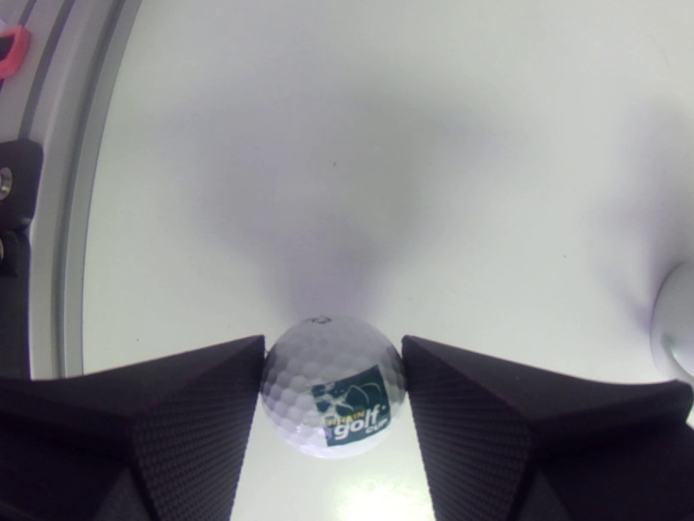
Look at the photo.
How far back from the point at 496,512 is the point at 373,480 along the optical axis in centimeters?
8.8 cm
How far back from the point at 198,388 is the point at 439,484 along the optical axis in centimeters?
2.2 cm
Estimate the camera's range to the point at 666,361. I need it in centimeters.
13.8 cm
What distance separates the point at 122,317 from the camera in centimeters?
16.0 cm
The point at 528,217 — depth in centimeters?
15.5 cm
